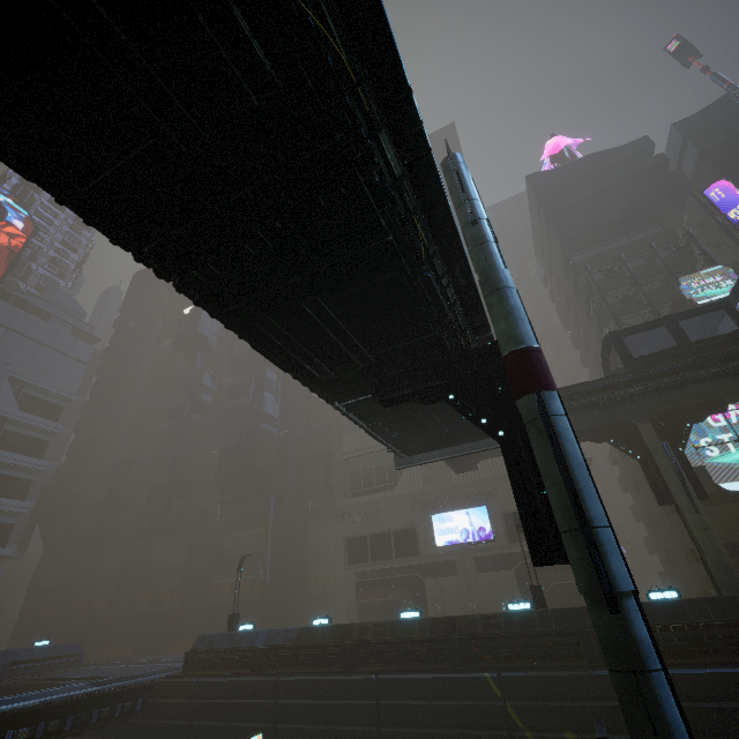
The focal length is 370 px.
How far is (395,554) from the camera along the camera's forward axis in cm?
3541

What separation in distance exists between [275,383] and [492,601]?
119 ft

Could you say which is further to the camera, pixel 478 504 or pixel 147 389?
pixel 147 389

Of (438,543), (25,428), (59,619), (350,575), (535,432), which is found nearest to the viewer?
(535,432)

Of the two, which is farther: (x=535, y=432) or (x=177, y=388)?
(x=177, y=388)

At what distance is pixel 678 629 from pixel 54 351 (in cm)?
8053

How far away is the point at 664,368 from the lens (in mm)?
19234

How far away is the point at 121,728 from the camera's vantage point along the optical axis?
75.2 ft

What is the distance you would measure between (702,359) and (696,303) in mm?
13410

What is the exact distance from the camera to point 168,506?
46.9 m

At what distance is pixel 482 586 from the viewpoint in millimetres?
30969

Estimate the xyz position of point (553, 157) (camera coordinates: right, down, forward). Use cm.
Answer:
(2308, -2656, 4631)

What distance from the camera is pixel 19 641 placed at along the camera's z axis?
51.7 m

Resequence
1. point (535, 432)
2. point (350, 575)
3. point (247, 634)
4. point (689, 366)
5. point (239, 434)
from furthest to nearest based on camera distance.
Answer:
point (239, 434) → point (350, 575) → point (247, 634) → point (689, 366) → point (535, 432)

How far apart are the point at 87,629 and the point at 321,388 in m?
58.7

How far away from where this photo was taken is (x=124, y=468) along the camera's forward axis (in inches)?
2126

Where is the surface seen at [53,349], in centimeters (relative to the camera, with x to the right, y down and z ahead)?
(-5222, -334, 6109)

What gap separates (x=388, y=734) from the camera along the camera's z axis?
55.8ft

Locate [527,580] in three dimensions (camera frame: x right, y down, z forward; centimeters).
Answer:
(1273, 1702, 2984)

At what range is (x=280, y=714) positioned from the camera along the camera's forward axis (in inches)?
763

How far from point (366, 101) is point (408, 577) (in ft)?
121

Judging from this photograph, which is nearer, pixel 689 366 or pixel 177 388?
pixel 689 366

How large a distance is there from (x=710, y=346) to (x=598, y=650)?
1572cm
